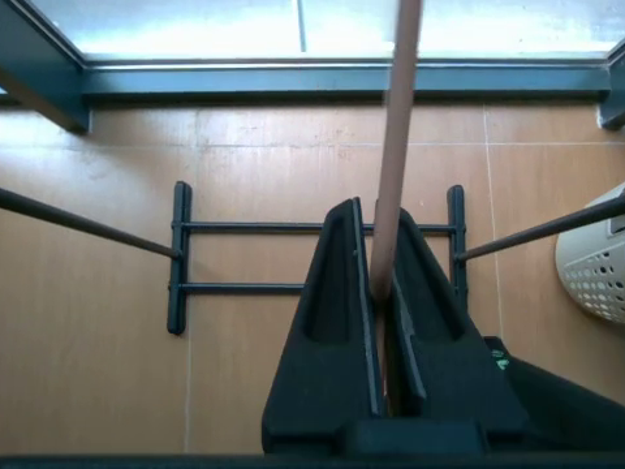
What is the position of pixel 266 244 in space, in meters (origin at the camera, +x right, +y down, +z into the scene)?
(-0.125, 0.027, 1.177)

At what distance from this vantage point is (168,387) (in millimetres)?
1120

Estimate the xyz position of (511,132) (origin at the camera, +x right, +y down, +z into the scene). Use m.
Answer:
(0.590, -0.304, 1.229)

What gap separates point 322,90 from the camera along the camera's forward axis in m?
1.201

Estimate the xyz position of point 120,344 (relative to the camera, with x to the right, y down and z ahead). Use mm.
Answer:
(-504, 290, 1145)

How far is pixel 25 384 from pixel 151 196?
0.584 m

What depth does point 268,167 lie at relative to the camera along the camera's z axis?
1.217 m

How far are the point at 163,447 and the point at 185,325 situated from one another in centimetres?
30.6

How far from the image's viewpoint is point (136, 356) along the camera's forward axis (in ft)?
3.734

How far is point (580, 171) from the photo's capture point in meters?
1.210

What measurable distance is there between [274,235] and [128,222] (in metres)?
0.405

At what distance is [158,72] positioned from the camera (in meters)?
1.225

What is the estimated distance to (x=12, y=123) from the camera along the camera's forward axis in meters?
1.270

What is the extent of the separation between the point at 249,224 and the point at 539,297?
825mm

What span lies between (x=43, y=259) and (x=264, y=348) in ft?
2.144

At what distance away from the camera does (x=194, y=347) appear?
113.7cm

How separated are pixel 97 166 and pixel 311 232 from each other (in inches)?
25.12

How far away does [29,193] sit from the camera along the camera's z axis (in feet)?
4.030
